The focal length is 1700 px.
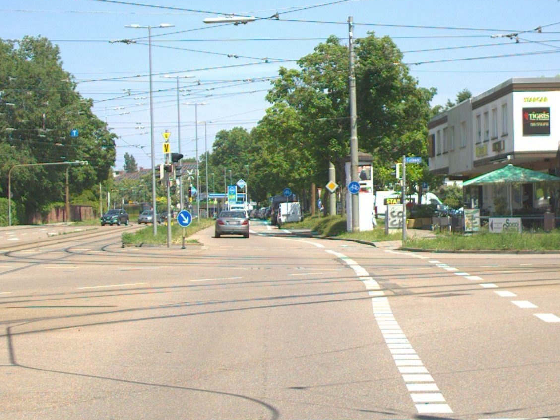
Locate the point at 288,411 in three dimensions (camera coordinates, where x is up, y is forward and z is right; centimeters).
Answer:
(-149, 1265, 7)

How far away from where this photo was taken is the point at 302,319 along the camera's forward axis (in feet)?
74.5

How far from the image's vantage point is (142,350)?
58.8ft

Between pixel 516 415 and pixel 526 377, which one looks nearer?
pixel 516 415

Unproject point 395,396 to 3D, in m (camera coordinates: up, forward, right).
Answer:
(-1.49, 13.56, 0.93)

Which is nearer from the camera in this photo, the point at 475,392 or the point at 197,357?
the point at 475,392

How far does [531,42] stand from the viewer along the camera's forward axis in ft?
132

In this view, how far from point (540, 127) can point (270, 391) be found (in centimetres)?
6393

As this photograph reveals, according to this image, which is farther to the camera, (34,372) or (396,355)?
(396,355)

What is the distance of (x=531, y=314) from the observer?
23010 millimetres

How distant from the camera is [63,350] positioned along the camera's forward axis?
17.9 m

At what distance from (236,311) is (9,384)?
10.0m

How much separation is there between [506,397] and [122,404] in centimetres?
302

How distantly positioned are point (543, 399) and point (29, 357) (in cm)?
614

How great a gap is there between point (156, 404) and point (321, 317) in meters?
10.0

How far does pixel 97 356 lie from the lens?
17203 millimetres

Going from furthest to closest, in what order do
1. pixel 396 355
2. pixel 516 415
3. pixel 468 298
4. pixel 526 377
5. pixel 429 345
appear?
pixel 468 298 > pixel 429 345 > pixel 396 355 > pixel 526 377 > pixel 516 415

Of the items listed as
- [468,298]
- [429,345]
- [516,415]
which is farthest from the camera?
[468,298]

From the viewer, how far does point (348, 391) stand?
1391cm

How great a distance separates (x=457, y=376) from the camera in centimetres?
1499

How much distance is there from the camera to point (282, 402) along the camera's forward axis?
13.2m

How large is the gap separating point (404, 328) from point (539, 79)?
5694 centimetres

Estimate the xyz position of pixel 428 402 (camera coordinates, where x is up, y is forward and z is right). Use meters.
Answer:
(-1.48, 13.12, 1.15)
